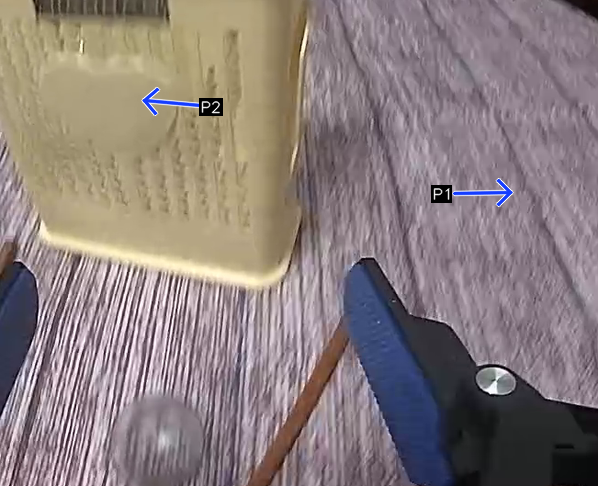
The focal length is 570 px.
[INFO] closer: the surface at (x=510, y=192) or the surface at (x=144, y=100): The surface at (x=144, y=100).
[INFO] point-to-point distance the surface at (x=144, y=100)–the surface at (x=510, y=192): 219 millimetres.
